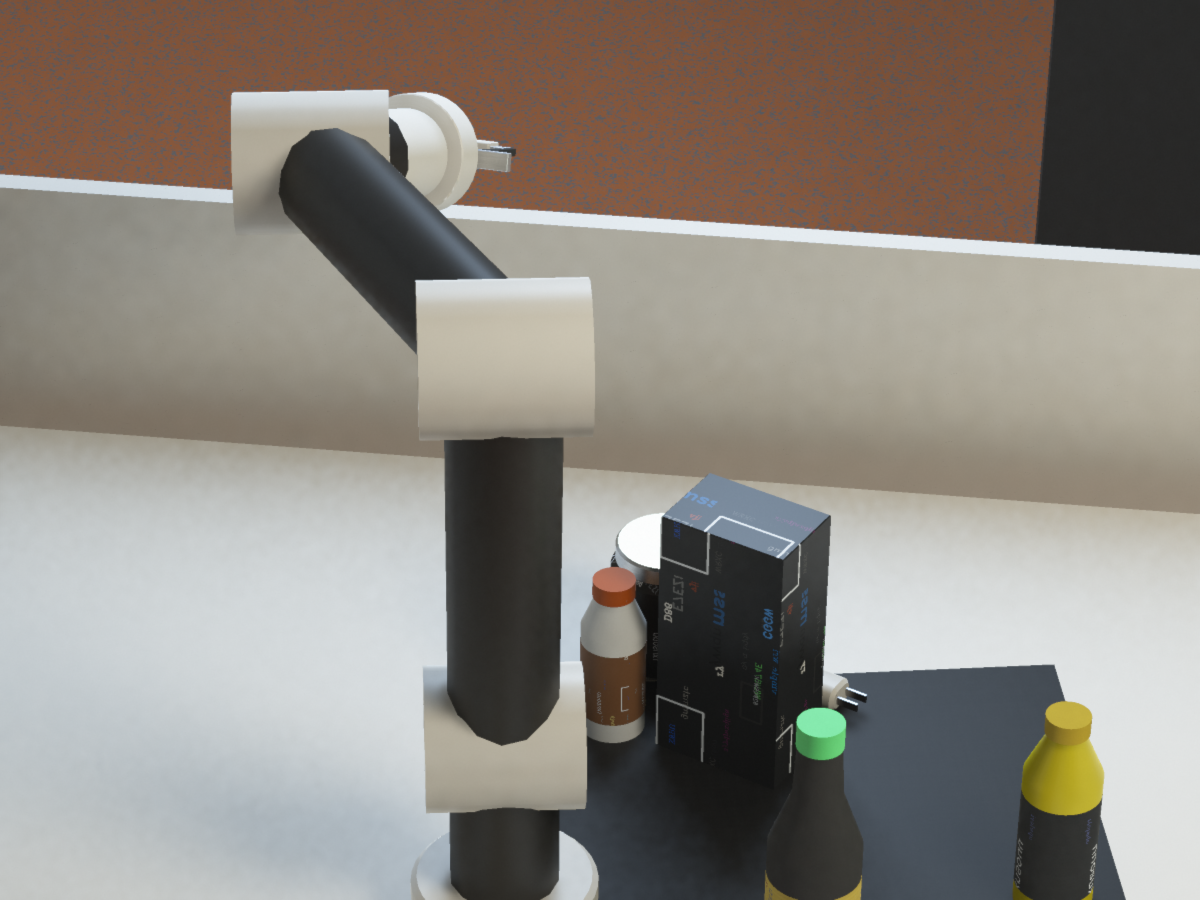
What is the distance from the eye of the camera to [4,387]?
312.7 cm

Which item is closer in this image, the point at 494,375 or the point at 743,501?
the point at 494,375

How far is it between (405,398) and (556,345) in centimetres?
84.4

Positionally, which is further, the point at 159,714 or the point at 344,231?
the point at 159,714

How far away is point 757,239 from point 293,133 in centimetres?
55.1

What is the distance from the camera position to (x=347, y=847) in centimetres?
264.4

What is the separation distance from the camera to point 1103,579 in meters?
2.916

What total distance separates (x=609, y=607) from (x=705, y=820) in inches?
6.29

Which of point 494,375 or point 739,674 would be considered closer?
point 494,375

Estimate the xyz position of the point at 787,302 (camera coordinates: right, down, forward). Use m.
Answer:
(0.143, -0.113, 2.997)

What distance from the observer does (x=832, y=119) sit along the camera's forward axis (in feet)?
17.517

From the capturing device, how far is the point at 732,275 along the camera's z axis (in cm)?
299.0

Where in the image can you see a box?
(740, 626)

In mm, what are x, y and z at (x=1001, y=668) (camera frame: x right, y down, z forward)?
(289, 157, 2821)

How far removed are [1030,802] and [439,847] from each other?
390mm

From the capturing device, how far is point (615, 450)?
3090 mm

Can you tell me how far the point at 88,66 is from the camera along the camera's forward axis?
5.449 meters

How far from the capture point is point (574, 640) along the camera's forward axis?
2845 millimetres
